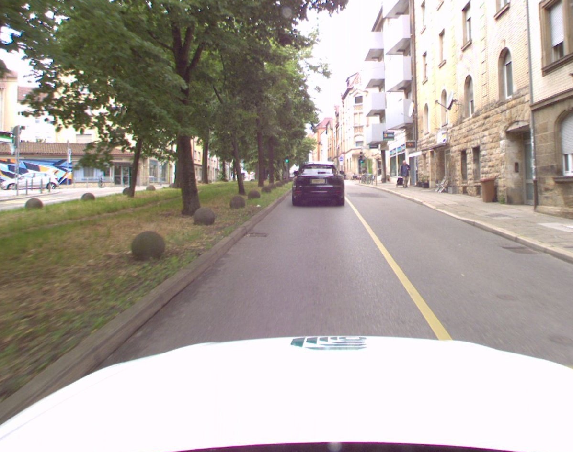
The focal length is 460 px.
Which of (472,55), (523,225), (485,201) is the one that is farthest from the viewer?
(472,55)

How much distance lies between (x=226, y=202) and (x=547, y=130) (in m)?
10.5

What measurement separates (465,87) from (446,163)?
4.68 metres

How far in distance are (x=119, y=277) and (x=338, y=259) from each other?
3331 mm

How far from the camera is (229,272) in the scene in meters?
6.91

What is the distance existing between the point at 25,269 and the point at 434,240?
23.4ft

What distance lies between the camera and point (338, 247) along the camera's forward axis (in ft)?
28.5

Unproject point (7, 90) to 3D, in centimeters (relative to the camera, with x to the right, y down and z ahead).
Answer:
(-4068, -2001, 6986)

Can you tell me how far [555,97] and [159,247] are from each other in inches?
428

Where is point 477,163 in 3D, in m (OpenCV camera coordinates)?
(8.40, -2.70, 19.48)

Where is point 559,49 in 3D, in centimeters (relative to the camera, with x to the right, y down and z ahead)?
(786, -497, 1213)

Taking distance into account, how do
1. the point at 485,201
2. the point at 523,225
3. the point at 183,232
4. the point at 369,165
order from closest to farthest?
the point at 183,232 → the point at 523,225 → the point at 485,201 → the point at 369,165

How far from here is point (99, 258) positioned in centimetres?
738

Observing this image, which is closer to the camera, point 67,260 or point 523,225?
point 67,260

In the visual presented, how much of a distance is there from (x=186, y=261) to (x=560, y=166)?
34.9ft

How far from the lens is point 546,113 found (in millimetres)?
12423

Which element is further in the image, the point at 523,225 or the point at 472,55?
the point at 472,55

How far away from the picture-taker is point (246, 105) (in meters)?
15.1

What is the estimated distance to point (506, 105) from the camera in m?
15.4

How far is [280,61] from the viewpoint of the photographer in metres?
15.7

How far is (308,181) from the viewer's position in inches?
644

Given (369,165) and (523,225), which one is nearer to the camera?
(523,225)

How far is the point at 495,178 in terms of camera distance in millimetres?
16719
